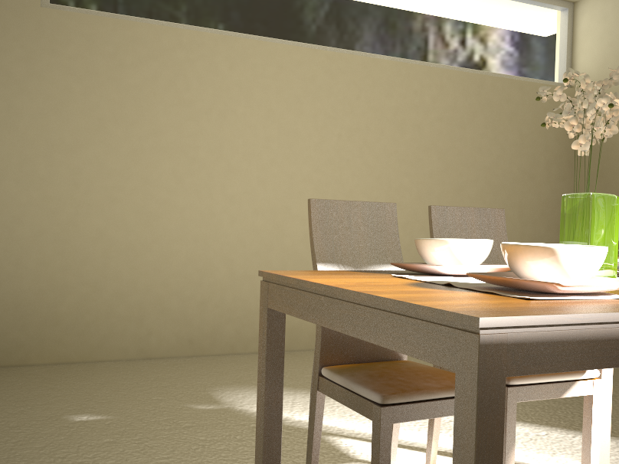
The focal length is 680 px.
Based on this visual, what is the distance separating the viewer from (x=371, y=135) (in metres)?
5.16

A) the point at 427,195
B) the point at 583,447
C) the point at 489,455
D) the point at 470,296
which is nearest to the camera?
the point at 489,455

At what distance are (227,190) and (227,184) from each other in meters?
0.04

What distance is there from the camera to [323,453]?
9.05 feet

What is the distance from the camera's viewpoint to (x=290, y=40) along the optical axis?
16.3ft

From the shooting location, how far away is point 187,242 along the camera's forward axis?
180 inches

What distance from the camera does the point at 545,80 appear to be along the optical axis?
19.8 ft

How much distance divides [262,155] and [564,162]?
112 inches

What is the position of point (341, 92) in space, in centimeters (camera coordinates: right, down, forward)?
(24, -104, 504)

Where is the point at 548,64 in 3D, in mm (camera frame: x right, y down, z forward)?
(2117, -1485, 6040)

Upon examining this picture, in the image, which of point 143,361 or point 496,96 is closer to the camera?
point 143,361

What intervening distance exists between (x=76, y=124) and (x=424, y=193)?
2.65m

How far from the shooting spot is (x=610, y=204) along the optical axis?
74.0 inches

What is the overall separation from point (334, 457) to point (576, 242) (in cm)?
136

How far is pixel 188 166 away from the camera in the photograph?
180 inches

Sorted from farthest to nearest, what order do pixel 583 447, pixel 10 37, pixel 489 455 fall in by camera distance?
pixel 10 37, pixel 583 447, pixel 489 455

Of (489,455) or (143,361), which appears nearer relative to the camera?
(489,455)

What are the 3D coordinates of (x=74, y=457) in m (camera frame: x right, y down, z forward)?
(-0.91, 0.87, 2.62)

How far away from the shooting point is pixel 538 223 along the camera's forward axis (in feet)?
19.3

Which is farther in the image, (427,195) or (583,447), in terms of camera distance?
(427,195)

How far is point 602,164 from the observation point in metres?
5.80

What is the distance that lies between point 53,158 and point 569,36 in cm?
456

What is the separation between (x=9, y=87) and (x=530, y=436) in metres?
3.48
